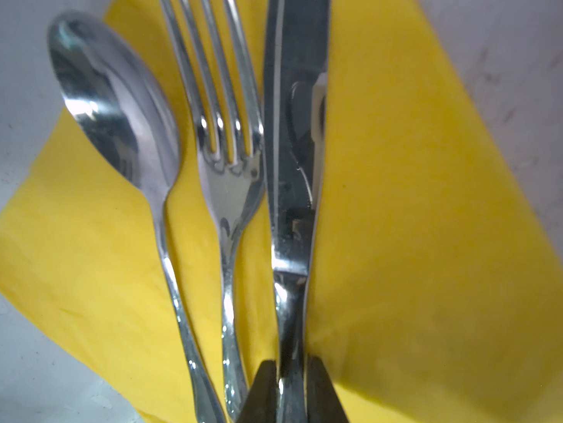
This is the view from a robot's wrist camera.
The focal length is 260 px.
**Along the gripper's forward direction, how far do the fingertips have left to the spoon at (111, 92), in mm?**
12mm

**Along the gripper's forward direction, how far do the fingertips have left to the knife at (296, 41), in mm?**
9mm

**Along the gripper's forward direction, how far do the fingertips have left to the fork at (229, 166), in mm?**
14mm

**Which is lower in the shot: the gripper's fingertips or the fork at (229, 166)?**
the gripper's fingertips

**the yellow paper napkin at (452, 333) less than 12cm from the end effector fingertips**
yep

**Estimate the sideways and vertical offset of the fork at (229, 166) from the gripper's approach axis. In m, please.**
0.016m left, 0.067m up

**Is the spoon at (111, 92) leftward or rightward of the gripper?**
left

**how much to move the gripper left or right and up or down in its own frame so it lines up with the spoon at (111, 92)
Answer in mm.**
44mm left, 86mm up

